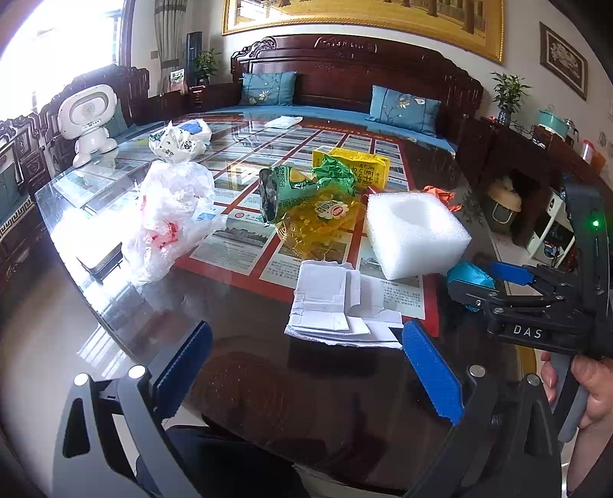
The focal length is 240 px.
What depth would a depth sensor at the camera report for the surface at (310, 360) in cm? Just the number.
15.8
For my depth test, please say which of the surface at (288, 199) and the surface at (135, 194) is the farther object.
surface at (135, 194)
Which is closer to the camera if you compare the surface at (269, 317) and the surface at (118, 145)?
surface at (269, 317)
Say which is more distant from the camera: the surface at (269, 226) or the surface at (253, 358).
surface at (269, 226)
